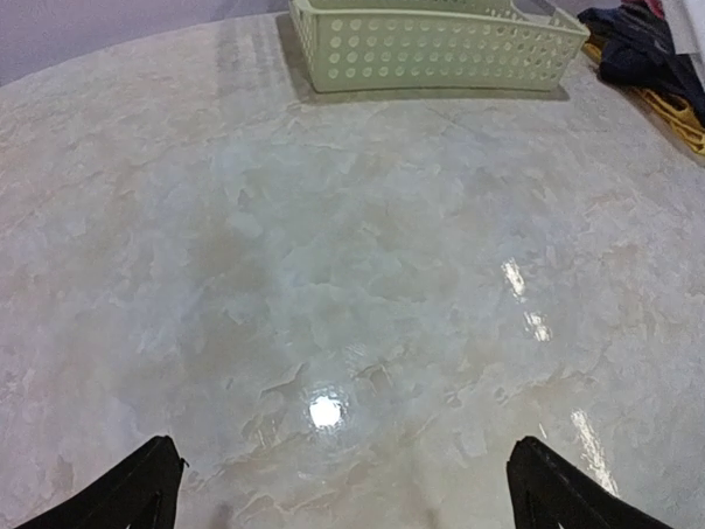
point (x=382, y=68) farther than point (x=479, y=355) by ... 10.2 centimetres
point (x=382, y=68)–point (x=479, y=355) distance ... 24.6 centimetres
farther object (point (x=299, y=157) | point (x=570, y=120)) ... point (x=570, y=120)
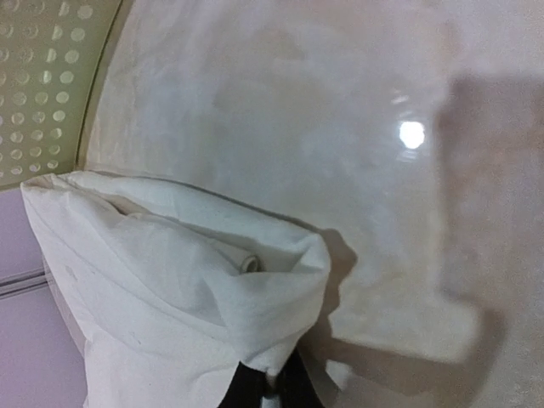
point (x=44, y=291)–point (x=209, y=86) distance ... 64.5 centimetres
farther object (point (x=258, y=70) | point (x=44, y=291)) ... point (x=44, y=291)
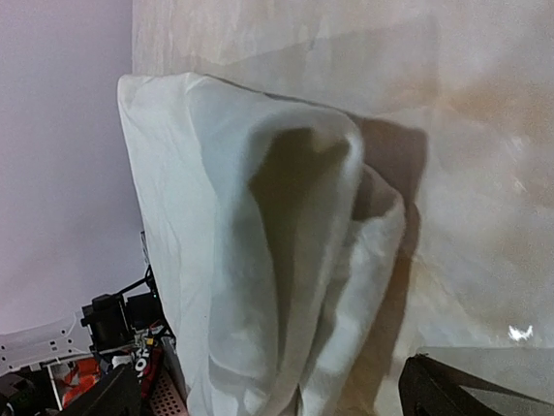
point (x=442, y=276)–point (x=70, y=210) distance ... 69.5 centimetres
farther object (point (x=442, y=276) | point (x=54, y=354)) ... point (x=54, y=354)
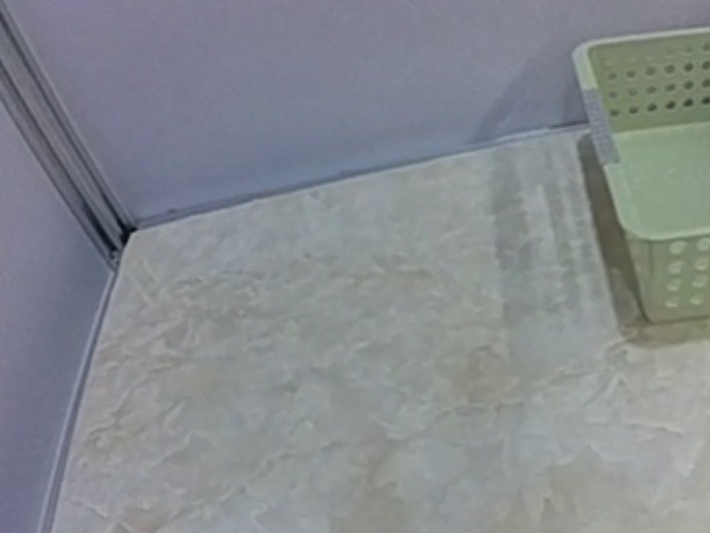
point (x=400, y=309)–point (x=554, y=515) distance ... 17.6 centimetres
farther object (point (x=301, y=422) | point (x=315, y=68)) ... point (x=315, y=68)
